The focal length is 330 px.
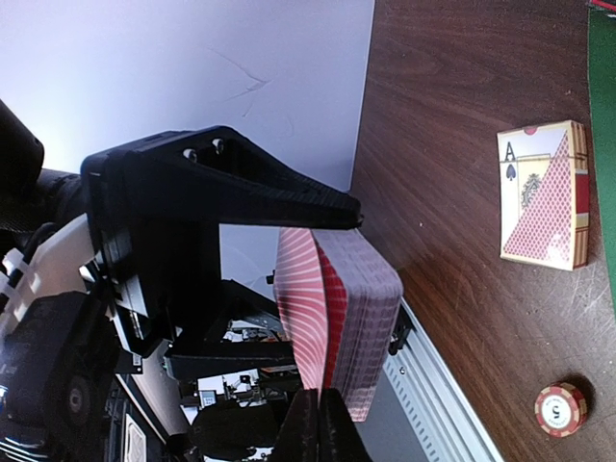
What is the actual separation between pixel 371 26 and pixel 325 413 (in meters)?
0.518

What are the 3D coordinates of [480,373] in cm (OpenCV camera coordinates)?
(15.7, 13.5, 25.6)

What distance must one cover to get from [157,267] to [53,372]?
0.222ft

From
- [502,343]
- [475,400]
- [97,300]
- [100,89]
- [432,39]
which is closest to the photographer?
[97,300]

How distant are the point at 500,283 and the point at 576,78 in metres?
0.168

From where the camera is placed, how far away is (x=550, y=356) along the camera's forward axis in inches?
7.19

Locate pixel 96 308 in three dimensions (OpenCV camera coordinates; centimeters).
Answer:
(-6.8, 2.5, 8.5)

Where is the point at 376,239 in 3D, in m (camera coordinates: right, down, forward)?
(0.091, 0.015, 0.462)

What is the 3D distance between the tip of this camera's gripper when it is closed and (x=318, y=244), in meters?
0.050

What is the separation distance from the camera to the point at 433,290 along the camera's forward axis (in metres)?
0.332

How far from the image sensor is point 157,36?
38.7 cm

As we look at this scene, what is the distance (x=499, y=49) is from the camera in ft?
0.673

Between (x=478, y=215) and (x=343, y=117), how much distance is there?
332 millimetres

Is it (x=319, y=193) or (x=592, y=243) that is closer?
(x=319, y=193)

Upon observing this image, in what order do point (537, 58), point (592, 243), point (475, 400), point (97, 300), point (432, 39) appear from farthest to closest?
1. point (432, 39)
2. point (475, 400)
3. point (537, 58)
4. point (592, 243)
5. point (97, 300)

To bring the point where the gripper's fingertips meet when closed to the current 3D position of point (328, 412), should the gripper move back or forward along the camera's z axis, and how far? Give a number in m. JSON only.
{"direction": "back", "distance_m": 0.017}

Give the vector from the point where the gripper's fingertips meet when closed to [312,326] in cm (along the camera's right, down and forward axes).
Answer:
(-0.2, -2.1, 1.6)

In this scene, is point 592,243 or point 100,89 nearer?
point 592,243

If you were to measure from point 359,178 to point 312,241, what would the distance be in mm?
408

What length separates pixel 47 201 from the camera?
0.424ft

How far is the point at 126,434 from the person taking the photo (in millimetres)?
3555

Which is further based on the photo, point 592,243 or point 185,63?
point 185,63

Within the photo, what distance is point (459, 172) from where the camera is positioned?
28.0cm

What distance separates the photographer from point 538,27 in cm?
16.3

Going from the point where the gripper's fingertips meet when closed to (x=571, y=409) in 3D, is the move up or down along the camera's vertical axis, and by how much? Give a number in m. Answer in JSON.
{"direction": "down", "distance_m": 0.064}

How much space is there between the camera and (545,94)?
0.572 feet

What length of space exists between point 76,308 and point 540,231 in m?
0.241
